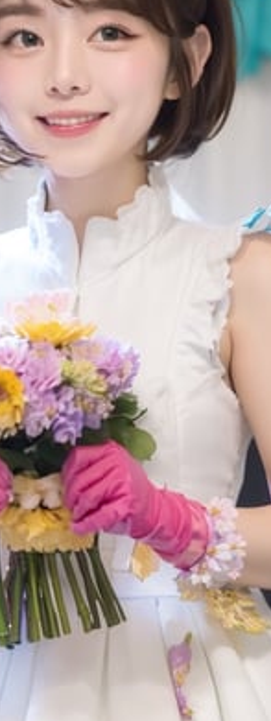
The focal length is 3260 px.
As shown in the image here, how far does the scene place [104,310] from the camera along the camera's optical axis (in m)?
2.87

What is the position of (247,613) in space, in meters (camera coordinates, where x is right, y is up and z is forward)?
(0.09, -0.21, 2.73)

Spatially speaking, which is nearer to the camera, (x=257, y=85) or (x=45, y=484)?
(x=45, y=484)

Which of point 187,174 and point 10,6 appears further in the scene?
point 187,174

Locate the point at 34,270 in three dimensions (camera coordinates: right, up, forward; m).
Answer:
(-0.09, 0.08, 2.98)

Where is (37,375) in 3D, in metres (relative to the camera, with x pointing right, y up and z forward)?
(-0.07, -0.01, 2.36)

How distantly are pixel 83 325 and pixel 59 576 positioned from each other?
10.6 inches

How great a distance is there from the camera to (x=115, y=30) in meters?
2.78

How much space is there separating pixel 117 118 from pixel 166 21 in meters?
0.09

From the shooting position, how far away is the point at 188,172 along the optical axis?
500 cm

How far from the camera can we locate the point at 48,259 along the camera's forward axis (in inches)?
117

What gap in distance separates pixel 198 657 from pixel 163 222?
0.45 m

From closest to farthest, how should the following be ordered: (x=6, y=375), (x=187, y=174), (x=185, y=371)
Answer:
(x=6, y=375), (x=185, y=371), (x=187, y=174)

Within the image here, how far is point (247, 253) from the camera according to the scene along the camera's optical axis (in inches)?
112

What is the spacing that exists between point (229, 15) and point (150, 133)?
0.14 metres

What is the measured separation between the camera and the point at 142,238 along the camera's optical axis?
2.92 meters

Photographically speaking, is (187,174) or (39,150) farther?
(187,174)

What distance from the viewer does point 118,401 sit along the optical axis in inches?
98.9

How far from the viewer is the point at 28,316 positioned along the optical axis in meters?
2.49

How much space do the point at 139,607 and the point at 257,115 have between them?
2462 millimetres

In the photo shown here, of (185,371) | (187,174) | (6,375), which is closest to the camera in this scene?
(6,375)

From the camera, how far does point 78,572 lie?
109 inches

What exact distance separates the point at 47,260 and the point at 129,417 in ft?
1.54
